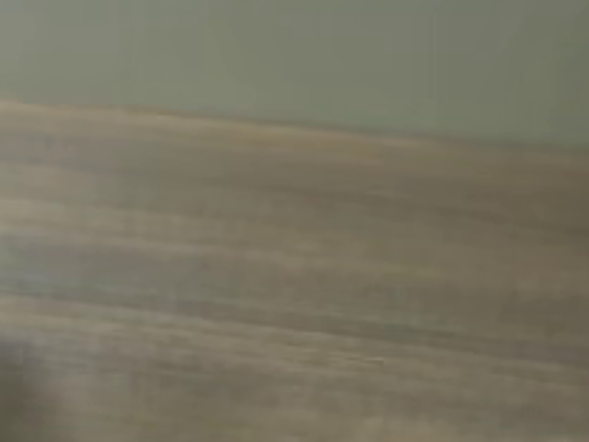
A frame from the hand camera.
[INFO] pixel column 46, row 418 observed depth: 15.2 in.
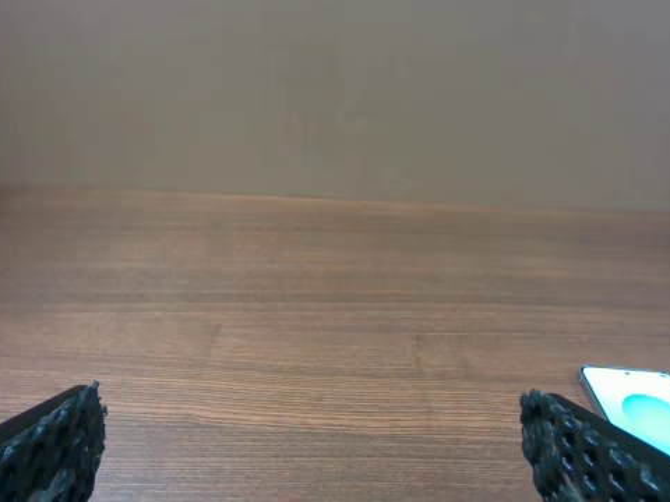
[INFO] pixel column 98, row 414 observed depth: 3.7 in.
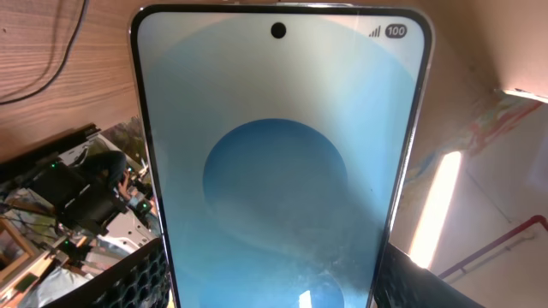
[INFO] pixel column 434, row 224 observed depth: 87.1 in.
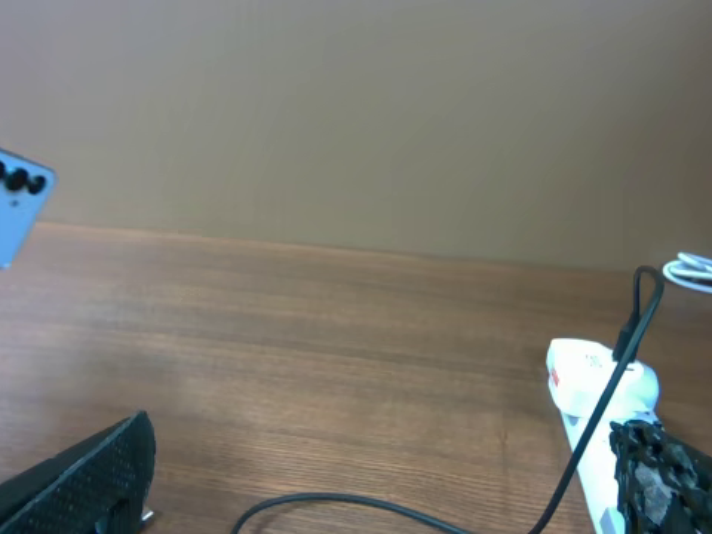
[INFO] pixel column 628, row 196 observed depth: 22.6 in.
